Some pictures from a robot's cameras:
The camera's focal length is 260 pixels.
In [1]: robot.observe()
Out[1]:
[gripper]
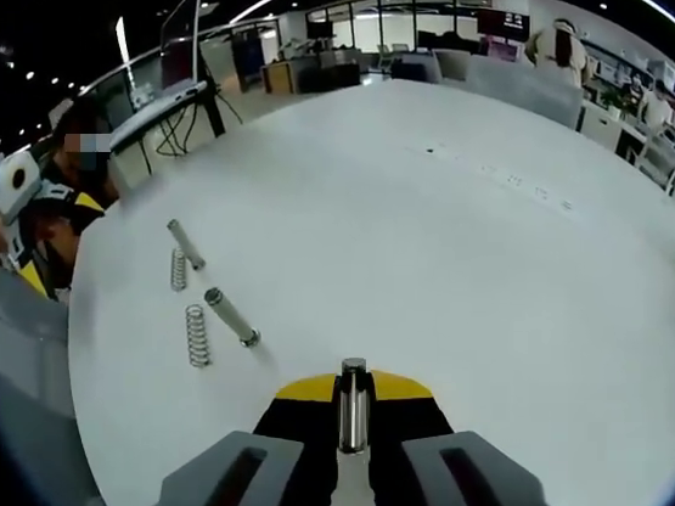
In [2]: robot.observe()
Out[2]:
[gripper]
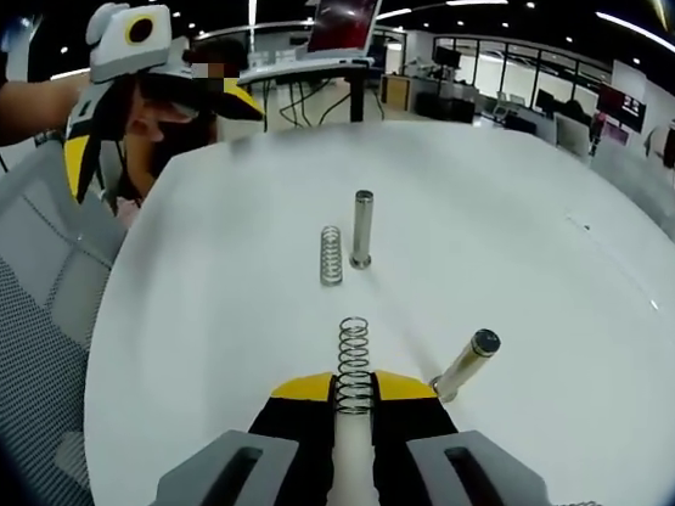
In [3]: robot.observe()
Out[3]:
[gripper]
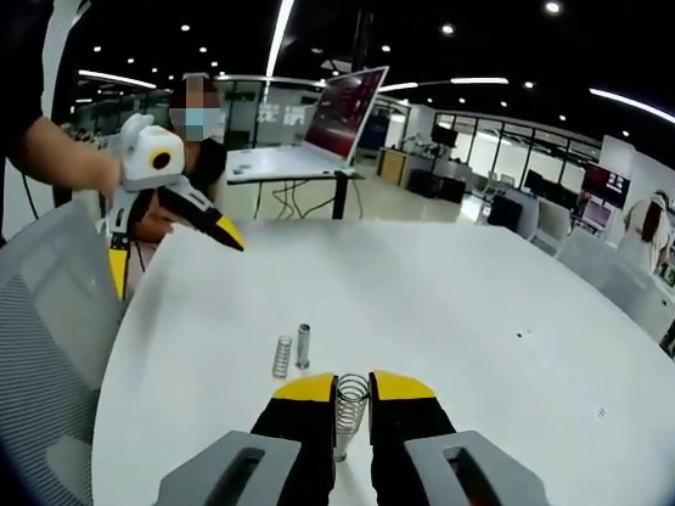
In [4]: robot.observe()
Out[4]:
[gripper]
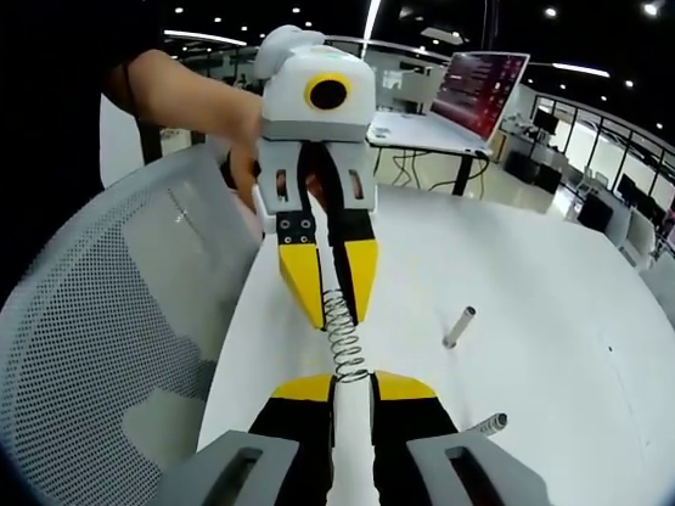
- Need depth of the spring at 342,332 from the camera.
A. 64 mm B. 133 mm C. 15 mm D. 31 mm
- B
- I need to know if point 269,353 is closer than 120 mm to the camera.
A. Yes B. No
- B
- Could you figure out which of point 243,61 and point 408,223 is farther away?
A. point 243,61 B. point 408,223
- A
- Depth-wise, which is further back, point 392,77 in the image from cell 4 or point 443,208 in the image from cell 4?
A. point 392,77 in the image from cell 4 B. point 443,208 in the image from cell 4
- A
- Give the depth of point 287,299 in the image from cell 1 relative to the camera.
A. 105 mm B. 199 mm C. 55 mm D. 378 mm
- B
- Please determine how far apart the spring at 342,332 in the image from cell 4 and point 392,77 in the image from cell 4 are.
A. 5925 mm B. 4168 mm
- A
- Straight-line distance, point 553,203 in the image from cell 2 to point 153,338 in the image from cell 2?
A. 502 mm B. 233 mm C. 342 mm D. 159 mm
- A
